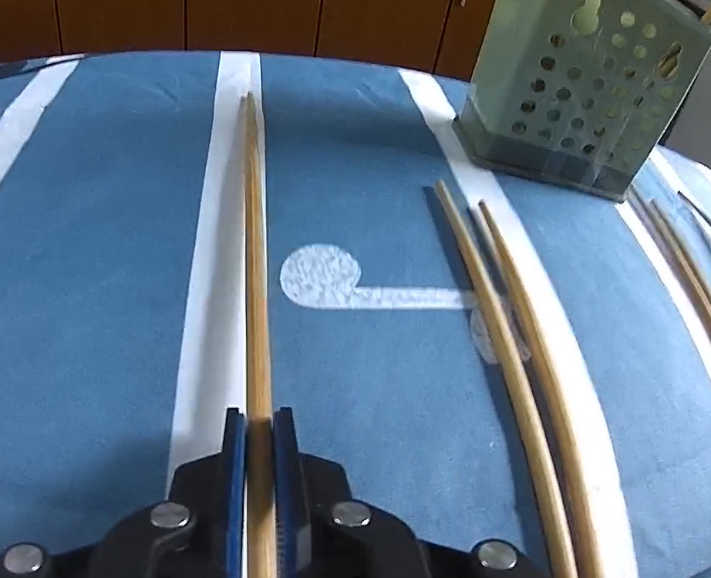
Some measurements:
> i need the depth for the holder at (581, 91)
From the lens, the holder at (581, 91) is about 23.0 cm away.
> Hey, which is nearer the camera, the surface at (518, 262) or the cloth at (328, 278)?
Comparing the surface at (518, 262) with the cloth at (328, 278), the nearer to the camera is the cloth at (328, 278).
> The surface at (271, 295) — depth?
Along the camera's viewing axis, the surface at (271, 295) is 16.9 cm out.
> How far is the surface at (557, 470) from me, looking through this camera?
Measured from the camera, the surface at (557, 470) is 14.9 cm away.
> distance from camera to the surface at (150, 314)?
From the look of it, the surface at (150, 314) is 15.1 cm from the camera.
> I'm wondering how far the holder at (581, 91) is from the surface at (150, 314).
Between the surface at (150, 314) and the holder at (581, 91), the distance is 24.7 cm.
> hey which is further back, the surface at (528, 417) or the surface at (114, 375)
When the surface at (528, 417) and the surface at (114, 375) are compared by camera distance, the farther is the surface at (528, 417).
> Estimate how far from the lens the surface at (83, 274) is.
Along the camera's viewing axis, the surface at (83, 274) is 15.5 cm out.
